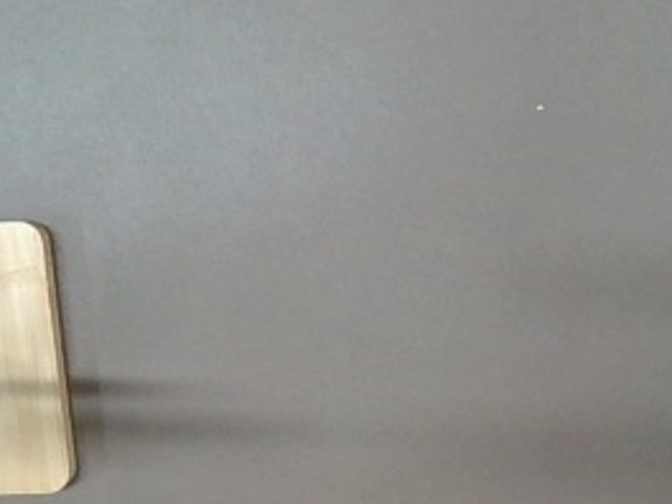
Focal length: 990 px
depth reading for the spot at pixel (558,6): 55.3 cm
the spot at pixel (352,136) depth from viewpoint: 56.8 cm
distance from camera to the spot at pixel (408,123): 56.5 cm
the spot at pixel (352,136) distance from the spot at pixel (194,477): 22.3 cm
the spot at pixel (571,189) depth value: 56.0 cm
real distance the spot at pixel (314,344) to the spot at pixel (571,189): 17.2 cm
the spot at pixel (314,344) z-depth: 57.9 cm
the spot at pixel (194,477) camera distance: 59.1 cm
